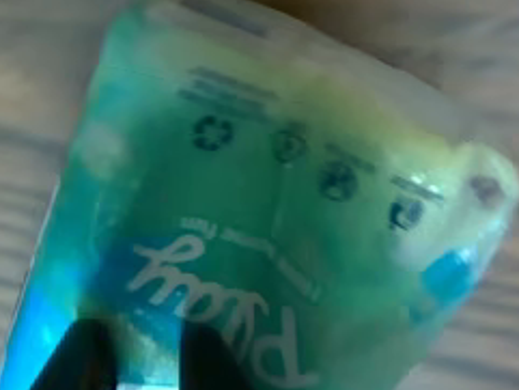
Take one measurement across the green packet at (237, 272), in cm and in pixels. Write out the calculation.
True span ~ 5.6 cm
Endpoints: (58, 185), (418, 361)
Span in the image = sqrt((418 - 58)**2 + (361 - 185)**2) = 401 px
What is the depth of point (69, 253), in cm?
9.4
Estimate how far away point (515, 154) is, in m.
0.10
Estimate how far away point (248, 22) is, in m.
0.09
